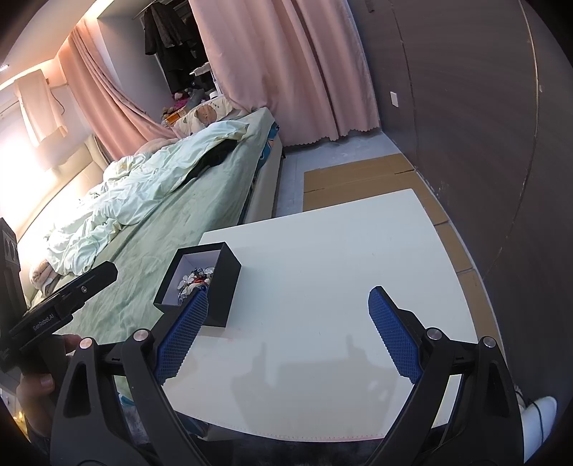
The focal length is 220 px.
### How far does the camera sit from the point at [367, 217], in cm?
About 35.1cm.

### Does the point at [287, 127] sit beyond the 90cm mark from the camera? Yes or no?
Yes.

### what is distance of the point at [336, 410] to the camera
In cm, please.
About 16.6cm.

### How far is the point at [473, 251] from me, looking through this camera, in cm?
About 60.8cm.

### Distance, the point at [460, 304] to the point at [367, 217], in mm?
About 207mm.

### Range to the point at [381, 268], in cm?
About 27.6cm.

